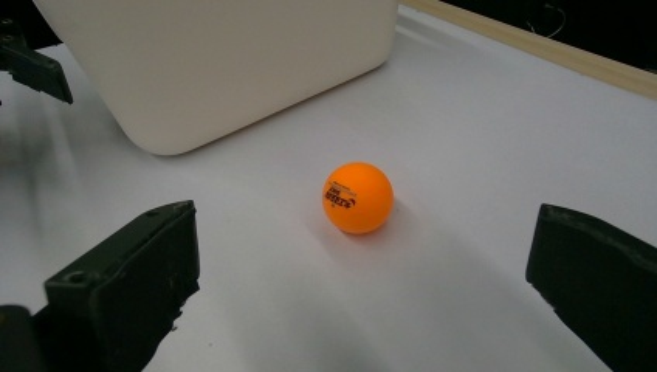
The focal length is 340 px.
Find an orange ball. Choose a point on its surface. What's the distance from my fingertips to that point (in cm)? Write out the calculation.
Where the fingertips would meet: pixel (354, 205), depth ≈ 11.2 cm
Orange ball: pixel (357, 196), depth ≈ 17.4 cm
Ahead = object depth - fingertip depth = 17.4 - 11.2 = 6.2 cm
Right of the fingertips ≈ 0.6 cm
Down from the fingertips ≈ -0.1 cm
Straight-line distance = √(ahead² + right² + down²) = √(6.2² + 0.6² + (-0.1)²) = 6.2 cm
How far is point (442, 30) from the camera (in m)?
0.379
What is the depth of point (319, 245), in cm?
19.5
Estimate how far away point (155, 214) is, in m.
0.071
